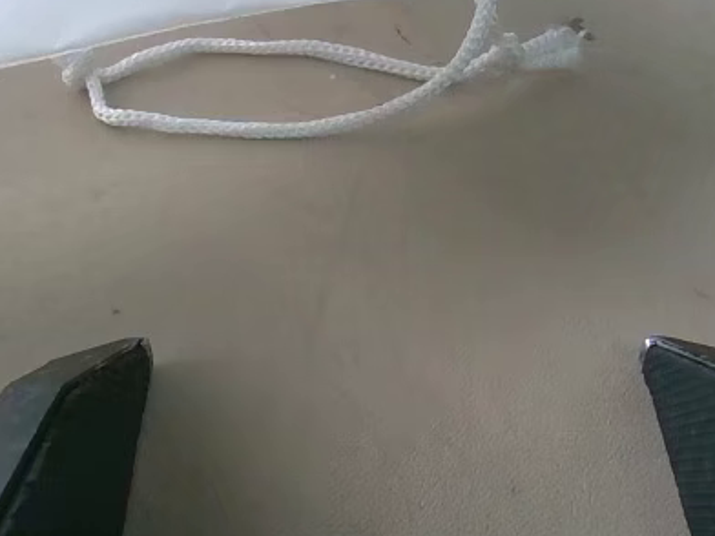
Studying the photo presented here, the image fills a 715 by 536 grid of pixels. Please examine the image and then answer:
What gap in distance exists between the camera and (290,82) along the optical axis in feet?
0.420

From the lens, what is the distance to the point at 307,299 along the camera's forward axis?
10.5 cm

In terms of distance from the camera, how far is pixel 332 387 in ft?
0.319

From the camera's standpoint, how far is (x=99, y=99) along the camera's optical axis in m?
0.119

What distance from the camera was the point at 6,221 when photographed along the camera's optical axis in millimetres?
106

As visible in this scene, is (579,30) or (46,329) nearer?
(46,329)

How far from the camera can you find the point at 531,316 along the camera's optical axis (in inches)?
4.22

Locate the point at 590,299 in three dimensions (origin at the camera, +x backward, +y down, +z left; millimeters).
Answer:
(-110, 5, -35)

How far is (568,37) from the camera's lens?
0.132m

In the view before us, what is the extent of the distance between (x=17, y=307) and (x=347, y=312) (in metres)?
0.046

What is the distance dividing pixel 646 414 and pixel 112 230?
0.267ft

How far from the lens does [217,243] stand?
109 millimetres

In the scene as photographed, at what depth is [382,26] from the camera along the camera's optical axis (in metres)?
0.134

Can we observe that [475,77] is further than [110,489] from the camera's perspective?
Yes

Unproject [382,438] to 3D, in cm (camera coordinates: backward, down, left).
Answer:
(-9.3, 2.3, -0.3)

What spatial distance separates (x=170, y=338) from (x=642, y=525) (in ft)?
0.218

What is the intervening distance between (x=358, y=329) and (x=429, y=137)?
0.130 feet

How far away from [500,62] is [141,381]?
82mm

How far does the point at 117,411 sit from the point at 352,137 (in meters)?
0.062

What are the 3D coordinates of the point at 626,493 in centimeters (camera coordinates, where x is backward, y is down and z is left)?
(-9.2, 2.9, -3.5)

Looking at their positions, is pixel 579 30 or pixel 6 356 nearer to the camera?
pixel 6 356
